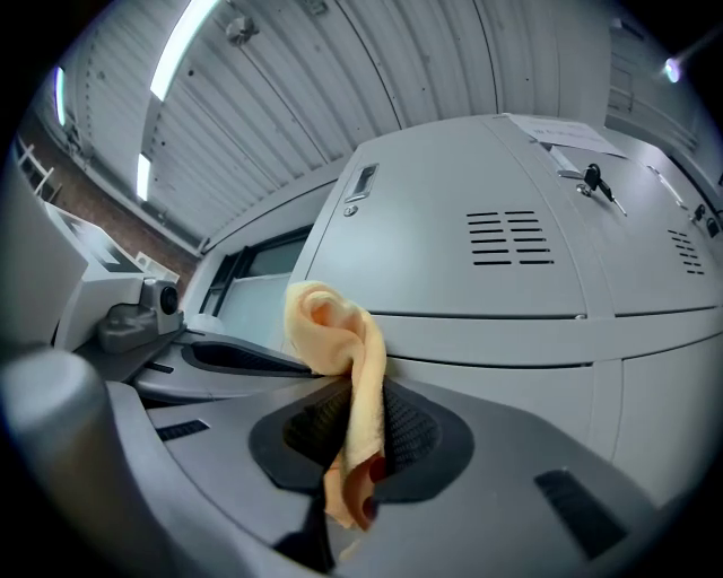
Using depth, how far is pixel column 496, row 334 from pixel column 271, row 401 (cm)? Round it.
13 cm.
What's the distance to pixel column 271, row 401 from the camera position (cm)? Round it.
6 cm.
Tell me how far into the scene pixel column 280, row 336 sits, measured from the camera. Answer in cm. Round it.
18 cm.
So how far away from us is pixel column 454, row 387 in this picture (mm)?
91 mm.
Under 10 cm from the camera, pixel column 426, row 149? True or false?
False.
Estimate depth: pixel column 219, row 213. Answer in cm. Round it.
228 cm.
